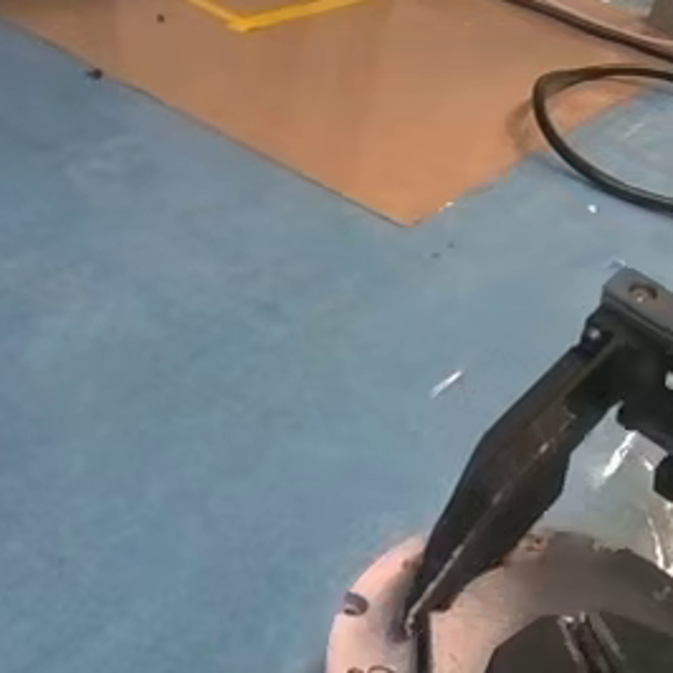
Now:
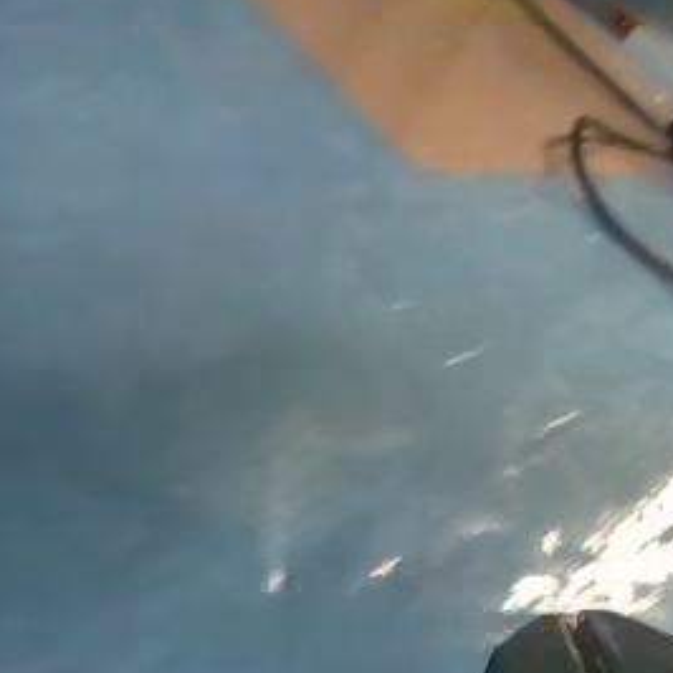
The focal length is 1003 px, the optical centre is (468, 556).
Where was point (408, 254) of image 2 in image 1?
[418, 331]
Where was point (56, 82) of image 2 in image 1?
[33, 319]
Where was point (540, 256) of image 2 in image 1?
[544, 261]
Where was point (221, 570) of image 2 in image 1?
out of view
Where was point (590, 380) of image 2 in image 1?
hidden
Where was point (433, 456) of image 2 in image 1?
hidden
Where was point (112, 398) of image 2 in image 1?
[202, 651]
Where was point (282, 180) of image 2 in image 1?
[273, 313]
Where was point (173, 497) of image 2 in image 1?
out of view
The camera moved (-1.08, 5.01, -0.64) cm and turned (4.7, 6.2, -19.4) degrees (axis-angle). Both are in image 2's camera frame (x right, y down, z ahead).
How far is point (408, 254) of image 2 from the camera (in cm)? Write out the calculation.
Same point in image 1: (418, 331)
Lens distortion: small
With the camera's turn undone = (418, 331) rotated by (-4.7, -6.2, 19.4) degrees = (375, 391)
Parallax in y = 391 - 254 = 137 px
Pixels from centre = 391 - 556 = -165 px
Depth = (focal length * move down - pixels from centre * move ahead) / parallax = (1003 * 5.01 - (-165) * (-0.64)) / 137 = (5025.03 - 105.6) / 137 = 4919.43 / 137 = 35.9 cm
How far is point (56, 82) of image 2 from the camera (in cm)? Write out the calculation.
Same point in image 1: (33, 319)
Lens distortion: too large to triangulate
Depth by eye ≈ 29.3 cm
